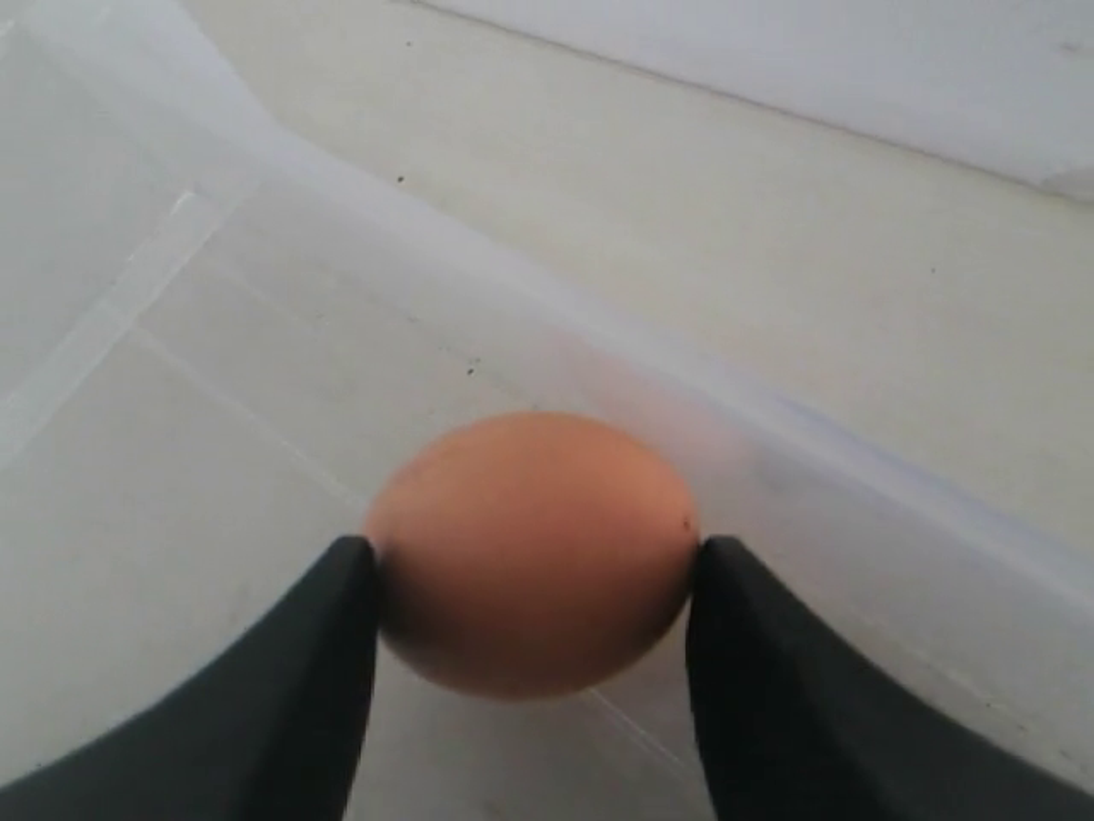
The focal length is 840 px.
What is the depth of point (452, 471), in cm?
12.2
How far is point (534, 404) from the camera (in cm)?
17.2
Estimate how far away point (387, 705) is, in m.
0.152
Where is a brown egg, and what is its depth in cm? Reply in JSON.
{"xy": [534, 537], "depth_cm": 11.5}
